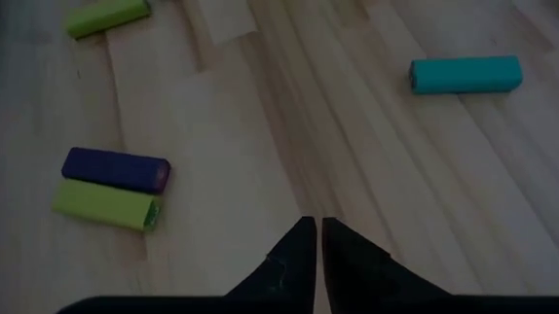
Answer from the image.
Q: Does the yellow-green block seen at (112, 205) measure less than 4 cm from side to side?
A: Yes.
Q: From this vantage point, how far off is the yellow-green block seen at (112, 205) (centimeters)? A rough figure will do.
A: 22 cm.
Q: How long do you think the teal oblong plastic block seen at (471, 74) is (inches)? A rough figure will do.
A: 3 in.
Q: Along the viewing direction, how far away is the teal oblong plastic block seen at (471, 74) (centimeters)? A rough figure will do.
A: 23 cm.
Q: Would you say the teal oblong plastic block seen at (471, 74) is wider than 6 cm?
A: No.
